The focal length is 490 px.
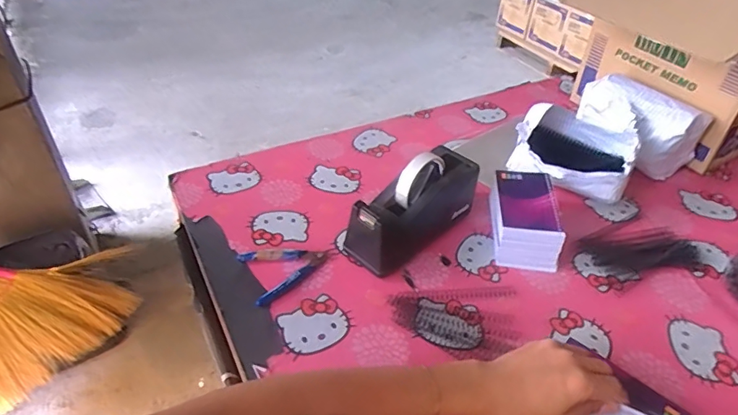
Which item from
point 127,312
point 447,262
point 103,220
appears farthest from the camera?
point 103,220

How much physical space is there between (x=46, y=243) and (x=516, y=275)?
1.363m

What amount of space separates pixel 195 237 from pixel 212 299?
0.116 metres

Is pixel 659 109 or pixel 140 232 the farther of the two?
pixel 140 232

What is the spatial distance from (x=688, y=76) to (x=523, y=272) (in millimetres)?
491

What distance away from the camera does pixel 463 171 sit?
700 mm

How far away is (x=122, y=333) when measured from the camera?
1.637m

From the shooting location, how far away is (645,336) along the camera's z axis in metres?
0.606

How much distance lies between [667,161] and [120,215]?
196.2 centimetres

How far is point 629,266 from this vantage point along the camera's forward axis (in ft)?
2.250

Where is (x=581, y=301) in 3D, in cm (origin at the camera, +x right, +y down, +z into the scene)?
(27.7, 12.3, 64.0)

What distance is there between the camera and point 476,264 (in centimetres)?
68.6

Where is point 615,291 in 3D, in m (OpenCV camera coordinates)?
(0.332, 0.113, 0.657)

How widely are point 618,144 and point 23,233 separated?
1735 mm

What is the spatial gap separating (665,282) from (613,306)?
95mm

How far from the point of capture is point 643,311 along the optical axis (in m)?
0.632

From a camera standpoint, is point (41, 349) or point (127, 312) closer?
point (41, 349)

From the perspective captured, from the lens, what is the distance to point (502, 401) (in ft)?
1.470

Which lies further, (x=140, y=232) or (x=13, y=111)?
(x=140, y=232)

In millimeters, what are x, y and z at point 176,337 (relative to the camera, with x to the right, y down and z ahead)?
(-652, 439, 1677)

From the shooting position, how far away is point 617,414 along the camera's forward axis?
0.469 m

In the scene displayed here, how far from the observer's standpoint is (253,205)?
75.9 cm

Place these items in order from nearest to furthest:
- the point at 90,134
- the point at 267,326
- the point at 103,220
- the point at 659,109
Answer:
1. the point at 267,326
2. the point at 659,109
3. the point at 103,220
4. the point at 90,134
